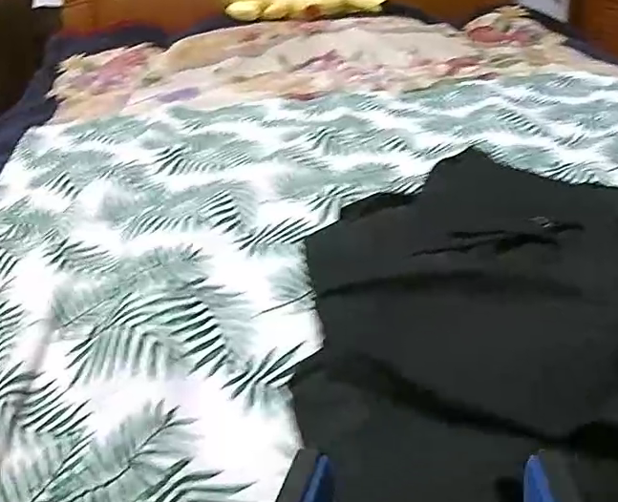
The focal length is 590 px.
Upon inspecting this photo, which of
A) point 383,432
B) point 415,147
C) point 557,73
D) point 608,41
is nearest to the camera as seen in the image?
point 383,432

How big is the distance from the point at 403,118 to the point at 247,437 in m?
0.653

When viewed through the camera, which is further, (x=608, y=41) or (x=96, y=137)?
(x=608, y=41)

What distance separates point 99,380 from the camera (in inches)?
14.66

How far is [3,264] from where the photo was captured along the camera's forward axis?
0.539 m

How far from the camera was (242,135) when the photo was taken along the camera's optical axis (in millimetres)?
834

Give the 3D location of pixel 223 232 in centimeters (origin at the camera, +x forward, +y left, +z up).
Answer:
(55.5, 8.2, 1.8)

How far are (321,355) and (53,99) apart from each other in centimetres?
112.2

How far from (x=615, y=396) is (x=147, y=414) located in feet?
0.909

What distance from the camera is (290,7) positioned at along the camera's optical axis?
1520mm

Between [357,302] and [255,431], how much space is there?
0.118 m

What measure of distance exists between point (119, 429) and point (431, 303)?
0.219m

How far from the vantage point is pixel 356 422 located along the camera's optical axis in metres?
0.299

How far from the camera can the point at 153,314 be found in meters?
0.434

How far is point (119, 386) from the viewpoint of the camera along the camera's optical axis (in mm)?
365

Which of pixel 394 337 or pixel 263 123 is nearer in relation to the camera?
pixel 394 337

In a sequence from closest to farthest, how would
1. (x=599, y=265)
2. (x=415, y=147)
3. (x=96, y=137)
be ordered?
(x=599, y=265)
(x=415, y=147)
(x=96, y=137)

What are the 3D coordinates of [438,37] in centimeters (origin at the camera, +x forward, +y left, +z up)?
(143.6, -31.5, 56.2)

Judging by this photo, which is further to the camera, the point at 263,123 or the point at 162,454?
the point at 263,123

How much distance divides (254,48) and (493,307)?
120.0cm

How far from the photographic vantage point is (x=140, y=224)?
58.3 centimetres

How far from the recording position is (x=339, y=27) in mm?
1479

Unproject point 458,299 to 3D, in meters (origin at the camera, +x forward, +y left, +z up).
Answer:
(0.396, -0.103, -0.033)
